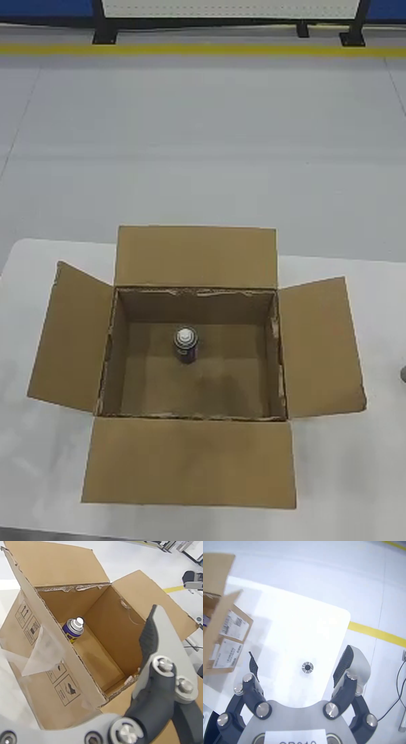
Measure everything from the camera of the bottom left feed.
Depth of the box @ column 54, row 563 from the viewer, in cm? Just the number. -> 43
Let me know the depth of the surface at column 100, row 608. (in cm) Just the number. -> 61
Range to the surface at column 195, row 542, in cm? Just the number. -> 626
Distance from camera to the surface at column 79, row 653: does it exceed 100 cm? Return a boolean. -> False
